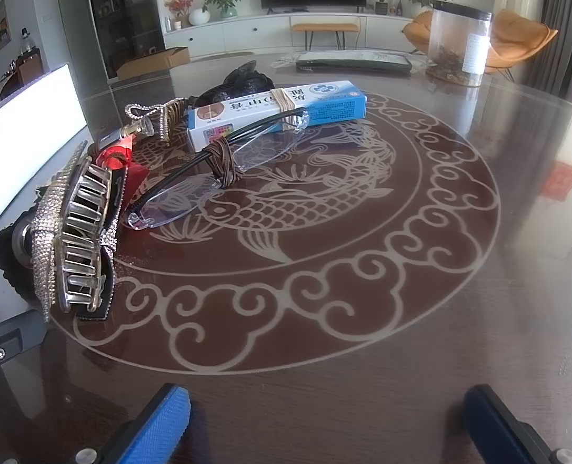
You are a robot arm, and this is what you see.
the surface at 163,148 depth from viewpoint:
26.3 centimetres
real distance the surface at 94,255 to the surface at 552,247:
25.8 centimetres
depth to the surface at 300,264:
15.2 centimetres
depth of the surface at 552,247:
14.7 centimetres
